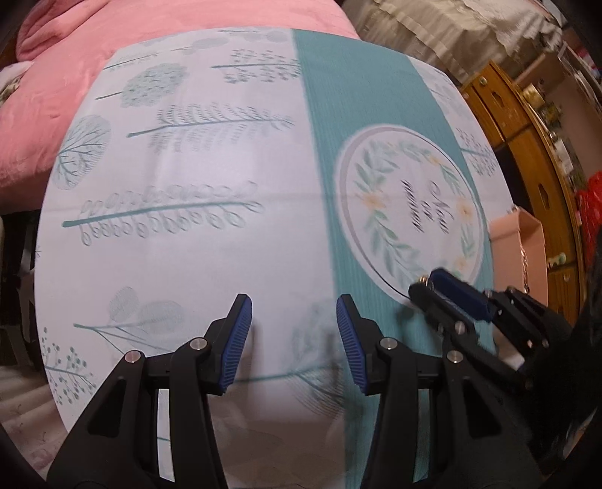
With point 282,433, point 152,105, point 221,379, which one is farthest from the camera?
point 152,105

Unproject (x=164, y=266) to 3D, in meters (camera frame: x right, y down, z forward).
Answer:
(-0.094, 0.021, 0.146)

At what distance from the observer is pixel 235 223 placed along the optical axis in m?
0.165

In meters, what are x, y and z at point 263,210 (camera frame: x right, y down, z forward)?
(-0.023, -0.020, 0.172)

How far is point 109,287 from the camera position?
132 millimetres

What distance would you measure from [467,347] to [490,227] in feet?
0.753

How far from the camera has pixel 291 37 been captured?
0.253 metres

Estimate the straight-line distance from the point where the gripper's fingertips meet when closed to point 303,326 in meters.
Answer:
0.038

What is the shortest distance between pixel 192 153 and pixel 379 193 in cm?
16.8

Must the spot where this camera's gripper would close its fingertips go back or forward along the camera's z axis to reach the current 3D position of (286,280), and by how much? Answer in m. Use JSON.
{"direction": "forward", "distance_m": 0.031}

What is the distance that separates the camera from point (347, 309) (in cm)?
10.3

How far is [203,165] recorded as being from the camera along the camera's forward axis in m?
0.172

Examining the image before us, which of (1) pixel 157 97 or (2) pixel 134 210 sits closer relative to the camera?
(2) pixel 134 210

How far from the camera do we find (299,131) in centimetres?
19.9

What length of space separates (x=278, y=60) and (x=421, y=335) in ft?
1.116

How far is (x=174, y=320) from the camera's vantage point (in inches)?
5.43

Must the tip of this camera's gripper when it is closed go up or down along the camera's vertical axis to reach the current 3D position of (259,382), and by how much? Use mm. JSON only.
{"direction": "down", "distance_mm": 67}

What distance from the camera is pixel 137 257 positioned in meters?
0.143

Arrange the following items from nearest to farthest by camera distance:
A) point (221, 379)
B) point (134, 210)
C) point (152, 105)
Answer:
1. point (221, 379)
2. point (134, 210)
3. point (152, 105)

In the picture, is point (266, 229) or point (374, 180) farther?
point (374, 180)

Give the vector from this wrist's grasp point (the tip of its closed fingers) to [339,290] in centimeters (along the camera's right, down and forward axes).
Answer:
(3.3, 0.6, 3.6)

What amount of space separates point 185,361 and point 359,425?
163mm

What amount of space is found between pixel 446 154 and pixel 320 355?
278 mm

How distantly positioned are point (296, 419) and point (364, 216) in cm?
17.3

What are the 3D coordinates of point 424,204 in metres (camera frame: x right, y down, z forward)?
(0.131, -0.032, 0.206)

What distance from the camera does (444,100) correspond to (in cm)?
29.0
